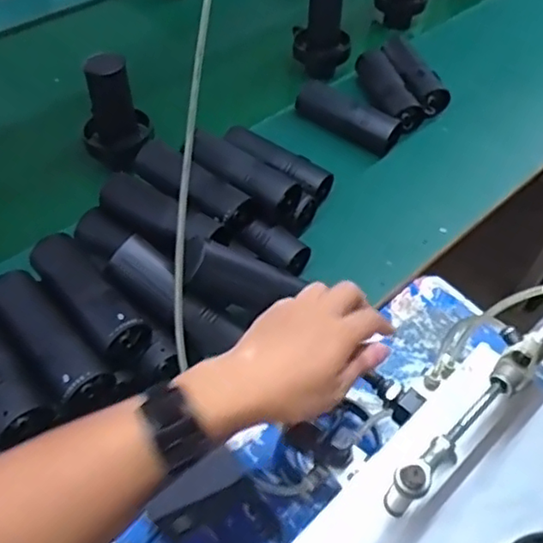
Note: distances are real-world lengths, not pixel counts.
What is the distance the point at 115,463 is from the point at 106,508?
27 millimetres

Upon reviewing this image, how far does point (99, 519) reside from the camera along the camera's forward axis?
1.296 ft

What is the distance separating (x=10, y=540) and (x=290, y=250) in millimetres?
456

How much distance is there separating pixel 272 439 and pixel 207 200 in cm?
27.7

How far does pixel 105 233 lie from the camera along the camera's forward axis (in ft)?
2.56

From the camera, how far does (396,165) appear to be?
944mm

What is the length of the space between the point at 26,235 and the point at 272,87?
54.4 cm

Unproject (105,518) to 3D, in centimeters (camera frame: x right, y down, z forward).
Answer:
(-10.6, 15.6, 39.7)

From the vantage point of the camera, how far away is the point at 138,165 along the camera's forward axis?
765mm

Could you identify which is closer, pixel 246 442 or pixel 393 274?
pixel 246 442

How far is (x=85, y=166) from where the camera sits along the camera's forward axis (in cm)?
85.8

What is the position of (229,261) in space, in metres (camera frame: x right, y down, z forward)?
(-0.044, -0.011, 0.636)

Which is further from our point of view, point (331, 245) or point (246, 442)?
point (331, 245)

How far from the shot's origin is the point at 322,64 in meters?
1.06

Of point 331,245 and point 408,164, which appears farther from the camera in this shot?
point 408,164

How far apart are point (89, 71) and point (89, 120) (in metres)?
0.10

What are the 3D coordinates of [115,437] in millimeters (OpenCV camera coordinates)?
(-104, 109, 409)

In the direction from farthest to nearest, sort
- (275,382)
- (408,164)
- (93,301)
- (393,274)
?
(408,164) > (393,274) > (93,301) > (275,382)

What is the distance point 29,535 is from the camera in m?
0.37

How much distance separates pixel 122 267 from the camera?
643mm

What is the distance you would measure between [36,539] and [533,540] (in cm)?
33.0

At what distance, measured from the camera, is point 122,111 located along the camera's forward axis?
33.04 inches

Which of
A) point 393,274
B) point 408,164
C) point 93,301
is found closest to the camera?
point 93,301
